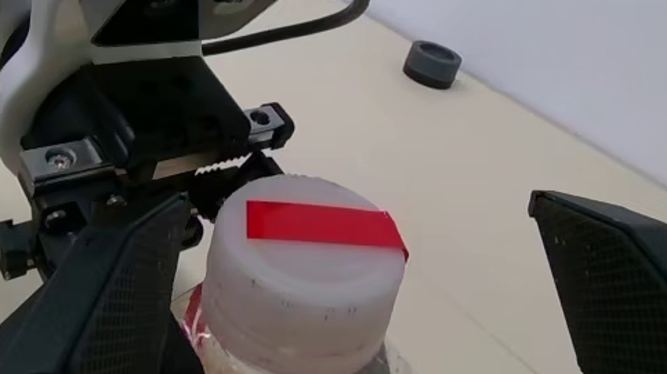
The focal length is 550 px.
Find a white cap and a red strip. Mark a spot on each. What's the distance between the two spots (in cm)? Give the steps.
White cap: pixel (301, 309), depth ≈ 10.1 cm
Red strip: pixel (301, 222), depth ≈ 12.5 cm
Offset across the image ≈ 1.3 cm
Depth offset = 12.5 − 10.1 = 2.4 cm
Straight-line distance = √(offset across the image² + depth offset²) = √(1.3² + 2.4²) = 2.7 cm
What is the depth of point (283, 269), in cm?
10.7
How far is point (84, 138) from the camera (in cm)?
13.7
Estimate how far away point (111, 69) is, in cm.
14.3
